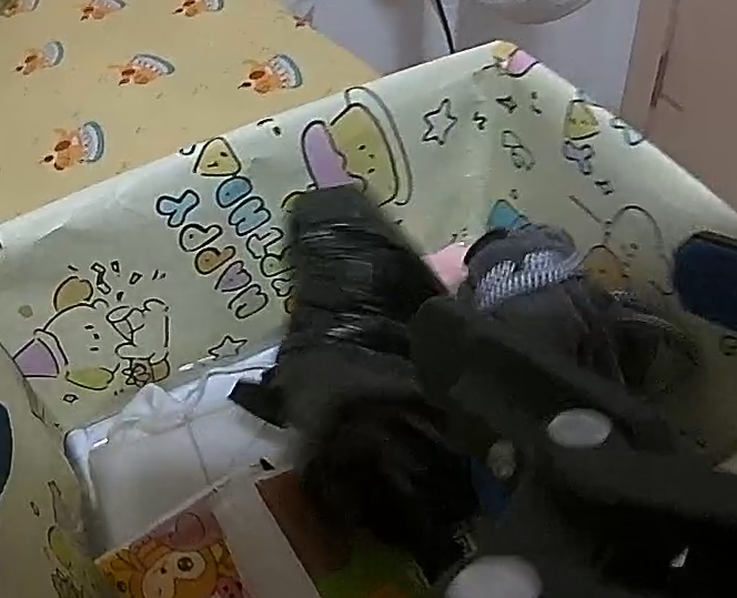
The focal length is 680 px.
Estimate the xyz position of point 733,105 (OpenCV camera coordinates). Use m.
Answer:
(0.683, -0.322, 1.092)

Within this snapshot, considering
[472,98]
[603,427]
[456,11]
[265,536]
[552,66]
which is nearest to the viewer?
[603,427]

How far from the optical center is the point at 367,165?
8.04 inches

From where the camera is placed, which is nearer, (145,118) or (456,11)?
(145,118)

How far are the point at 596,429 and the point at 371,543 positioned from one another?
7.9cm

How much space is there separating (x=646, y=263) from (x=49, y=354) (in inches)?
6.90

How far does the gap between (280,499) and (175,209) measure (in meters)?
0.083

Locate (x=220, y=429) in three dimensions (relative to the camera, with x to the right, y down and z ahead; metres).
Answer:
(-0.042, 0.039, 0.195)

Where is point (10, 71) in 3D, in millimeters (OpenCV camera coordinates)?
(-238, -151, 395)

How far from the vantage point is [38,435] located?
0.588ft

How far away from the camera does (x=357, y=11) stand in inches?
32.89

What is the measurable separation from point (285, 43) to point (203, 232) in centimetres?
25.2

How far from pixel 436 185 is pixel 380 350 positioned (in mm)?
90

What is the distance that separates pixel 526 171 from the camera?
21.9cm

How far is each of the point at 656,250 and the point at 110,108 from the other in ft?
0.998

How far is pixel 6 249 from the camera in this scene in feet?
0.513

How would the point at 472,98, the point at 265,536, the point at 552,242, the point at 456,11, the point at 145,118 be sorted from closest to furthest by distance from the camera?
the point at 265,536
the point at 552,242
the point at 472,98
the point at 145,118
the point at 456,11

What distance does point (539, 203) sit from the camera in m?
0.219

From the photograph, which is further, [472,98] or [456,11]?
[456,11]

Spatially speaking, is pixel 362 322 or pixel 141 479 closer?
pixel 362 322

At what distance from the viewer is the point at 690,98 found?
1.172 m

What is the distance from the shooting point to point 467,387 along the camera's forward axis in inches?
3.77

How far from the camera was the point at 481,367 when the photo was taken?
0.321 ft
